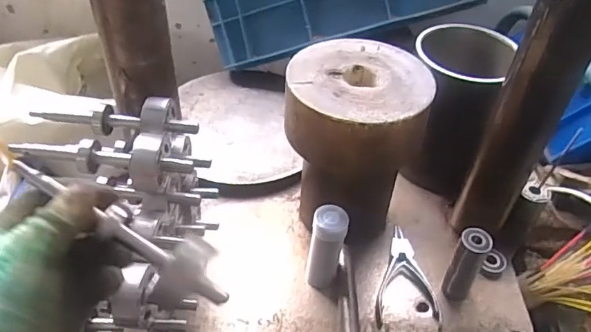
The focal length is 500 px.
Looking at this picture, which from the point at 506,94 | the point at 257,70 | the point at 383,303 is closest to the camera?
the point at 506,94

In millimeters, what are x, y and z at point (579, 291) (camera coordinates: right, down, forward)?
(377, 166, 661)

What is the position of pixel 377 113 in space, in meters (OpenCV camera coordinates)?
(0.075, -0.048, 0.458)

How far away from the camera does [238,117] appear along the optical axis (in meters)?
0.76

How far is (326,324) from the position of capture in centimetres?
54.3

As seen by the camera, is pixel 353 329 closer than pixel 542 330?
Yes

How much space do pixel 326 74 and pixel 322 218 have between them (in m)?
0.15

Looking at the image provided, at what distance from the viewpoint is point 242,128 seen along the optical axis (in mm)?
740

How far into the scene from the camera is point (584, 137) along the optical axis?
78.7 centimetres

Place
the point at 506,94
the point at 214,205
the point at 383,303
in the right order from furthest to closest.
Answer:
1. the point at 214,205
2. the point at 383,303
3. the point at 506,94

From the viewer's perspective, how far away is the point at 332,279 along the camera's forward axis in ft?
1.86

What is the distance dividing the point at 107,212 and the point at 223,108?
18.37 inches

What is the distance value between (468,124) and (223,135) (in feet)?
1.12

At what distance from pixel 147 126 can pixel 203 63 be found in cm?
73.2

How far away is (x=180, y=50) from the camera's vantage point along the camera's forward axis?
1155mm

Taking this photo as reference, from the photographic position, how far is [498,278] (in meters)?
0.60

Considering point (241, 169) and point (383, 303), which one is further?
point (241, 169)

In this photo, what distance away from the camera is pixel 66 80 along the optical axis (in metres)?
1.02

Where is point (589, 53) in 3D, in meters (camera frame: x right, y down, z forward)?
(0.266, -0.102, 0.450)

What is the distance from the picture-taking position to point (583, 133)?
787 millimetres

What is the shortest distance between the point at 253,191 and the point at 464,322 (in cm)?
30.5

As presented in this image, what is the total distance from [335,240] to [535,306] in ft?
1.08

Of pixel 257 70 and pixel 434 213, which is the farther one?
pixel 257 70
